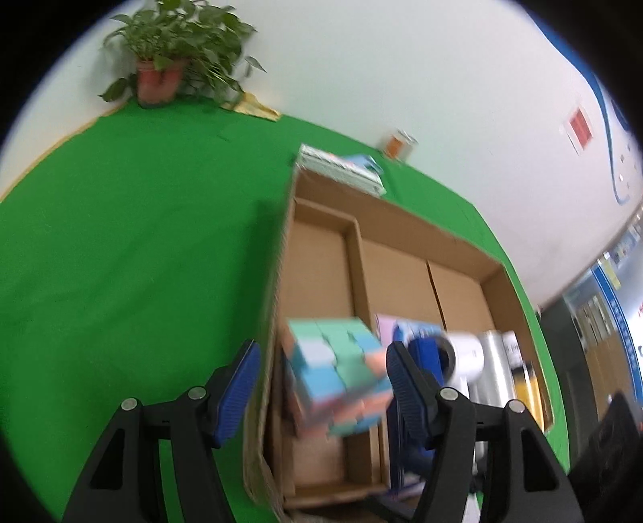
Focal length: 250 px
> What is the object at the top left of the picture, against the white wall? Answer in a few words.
A leafy potted plant
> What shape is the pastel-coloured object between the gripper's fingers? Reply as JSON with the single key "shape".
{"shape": "cube"}
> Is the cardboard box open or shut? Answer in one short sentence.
The cardboard box is open at the top.
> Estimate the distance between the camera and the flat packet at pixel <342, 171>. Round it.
44 cm.
